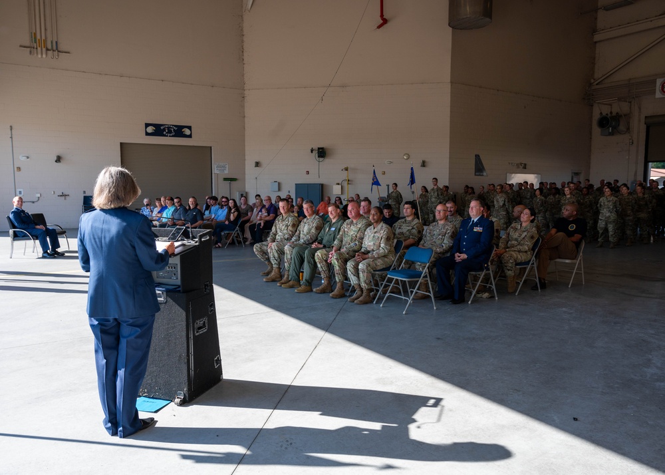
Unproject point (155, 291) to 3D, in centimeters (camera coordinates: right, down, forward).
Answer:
(-104, 32, 283)

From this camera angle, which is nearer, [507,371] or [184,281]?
[184,281]

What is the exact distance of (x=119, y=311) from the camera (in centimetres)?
263

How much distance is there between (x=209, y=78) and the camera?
16.1m

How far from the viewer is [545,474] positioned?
249 centimetres

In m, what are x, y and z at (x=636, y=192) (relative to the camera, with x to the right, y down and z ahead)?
(7.93, -1.17, 12.55)

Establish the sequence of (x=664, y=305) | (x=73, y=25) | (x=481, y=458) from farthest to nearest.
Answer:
1. (x=73, y=25)
2. (x=664, y=305)
3. (x=481, y=458)

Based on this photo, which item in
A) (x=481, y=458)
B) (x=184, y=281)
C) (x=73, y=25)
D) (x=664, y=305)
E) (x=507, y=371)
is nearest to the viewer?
(x=481, y=458)

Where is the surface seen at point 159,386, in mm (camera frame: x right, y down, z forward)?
(-1195, 1025, 3320)

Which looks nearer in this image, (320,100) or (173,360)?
(173,360)

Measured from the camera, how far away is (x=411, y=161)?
15625 millimetres

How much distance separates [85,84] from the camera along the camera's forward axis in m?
14.5

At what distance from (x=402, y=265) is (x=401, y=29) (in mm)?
11226

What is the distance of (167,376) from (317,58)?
14.4 metres

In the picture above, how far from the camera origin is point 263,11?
16.1m

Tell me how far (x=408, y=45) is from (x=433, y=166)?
3.91m

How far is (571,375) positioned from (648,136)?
18.4 m

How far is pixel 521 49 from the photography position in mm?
16672

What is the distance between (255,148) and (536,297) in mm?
12160

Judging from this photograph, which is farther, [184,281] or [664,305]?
[664,305]

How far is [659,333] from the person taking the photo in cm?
482

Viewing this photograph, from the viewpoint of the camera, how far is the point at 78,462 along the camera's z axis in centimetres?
258

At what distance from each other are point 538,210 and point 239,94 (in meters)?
10.5
